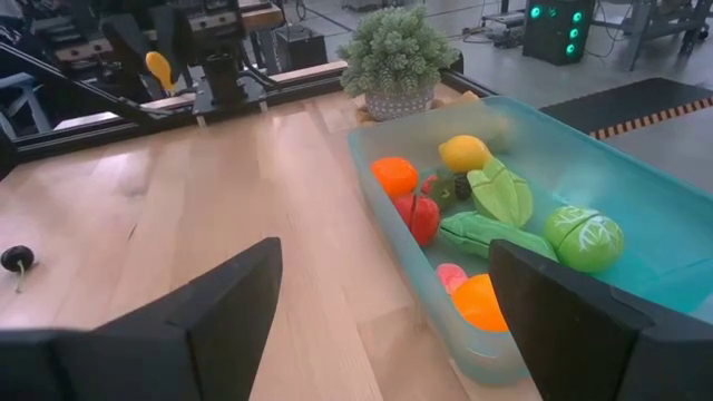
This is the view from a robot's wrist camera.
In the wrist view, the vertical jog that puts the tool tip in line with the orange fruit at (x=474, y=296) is 0.077 m down.
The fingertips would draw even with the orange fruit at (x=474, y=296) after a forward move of 0.087 m.
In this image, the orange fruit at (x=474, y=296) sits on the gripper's right.
